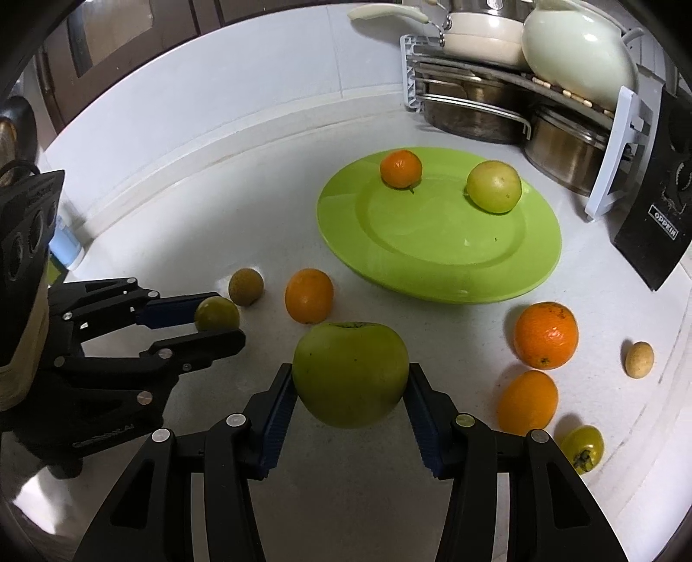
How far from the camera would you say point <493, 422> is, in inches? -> 4.8 inches
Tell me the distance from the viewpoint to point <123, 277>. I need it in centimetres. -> 24.5 centimetres
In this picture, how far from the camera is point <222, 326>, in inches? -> 5.4 inches
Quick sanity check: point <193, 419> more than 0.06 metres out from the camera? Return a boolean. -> True
